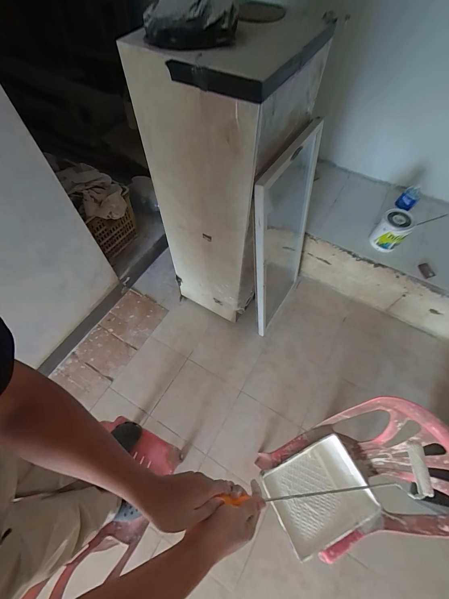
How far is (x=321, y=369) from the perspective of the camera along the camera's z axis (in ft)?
5.364

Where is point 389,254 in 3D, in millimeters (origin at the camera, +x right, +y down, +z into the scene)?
(971, -263, 1552)

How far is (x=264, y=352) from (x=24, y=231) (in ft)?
4.529

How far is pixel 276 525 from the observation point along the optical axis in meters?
1.324

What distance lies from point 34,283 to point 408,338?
2190 millimetres

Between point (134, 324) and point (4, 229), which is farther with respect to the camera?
point (134, 324)

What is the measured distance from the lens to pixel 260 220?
3.378ft

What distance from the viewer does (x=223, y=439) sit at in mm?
1439

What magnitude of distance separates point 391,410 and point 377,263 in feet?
3.309

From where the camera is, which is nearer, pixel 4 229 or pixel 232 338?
pixel 4 229

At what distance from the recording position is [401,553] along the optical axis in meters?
1.201

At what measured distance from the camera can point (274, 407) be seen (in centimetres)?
151.1

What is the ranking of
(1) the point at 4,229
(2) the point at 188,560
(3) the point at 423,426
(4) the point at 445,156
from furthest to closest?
(4) the point at 445,156 > (1) the point at 4,229 > (3) the point at 423,426 > (2) the point at 188,560

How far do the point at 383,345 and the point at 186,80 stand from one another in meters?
1.754

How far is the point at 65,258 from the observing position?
1351mm

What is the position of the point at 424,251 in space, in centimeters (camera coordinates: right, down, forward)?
(113.5, -27.1, 149.4)

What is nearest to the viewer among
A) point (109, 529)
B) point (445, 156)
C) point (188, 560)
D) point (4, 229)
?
point (188, 560)

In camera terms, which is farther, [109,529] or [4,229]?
[4,229]

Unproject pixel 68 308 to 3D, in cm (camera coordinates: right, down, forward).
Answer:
(-91.8, 5.6, 155.1)

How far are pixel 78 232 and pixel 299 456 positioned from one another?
55.54 inches

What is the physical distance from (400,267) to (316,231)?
0.653m

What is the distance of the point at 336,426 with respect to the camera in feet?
4.904

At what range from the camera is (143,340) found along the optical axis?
1708 millimetres
